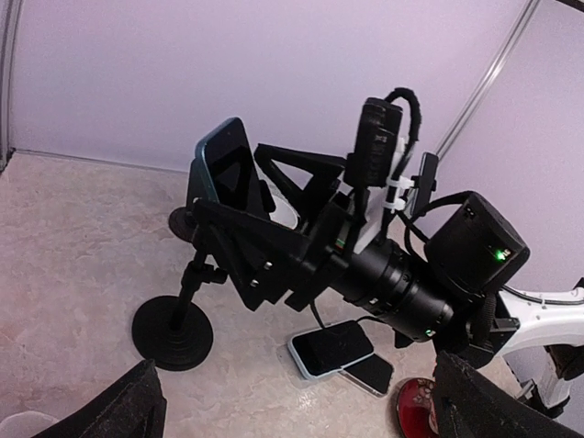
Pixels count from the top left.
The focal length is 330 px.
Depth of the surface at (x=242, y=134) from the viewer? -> 25.7 centimeters
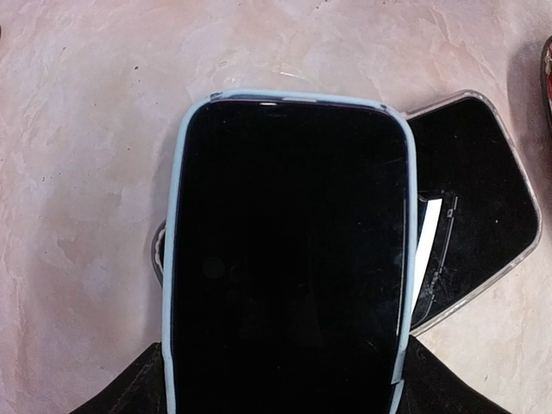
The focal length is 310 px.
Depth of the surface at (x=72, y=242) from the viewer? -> 11.2 centimeters
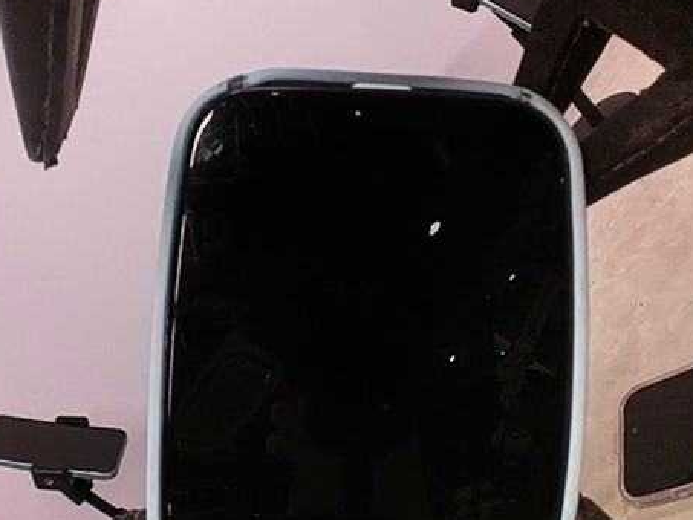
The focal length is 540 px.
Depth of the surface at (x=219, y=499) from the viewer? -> 8.3 centimeters
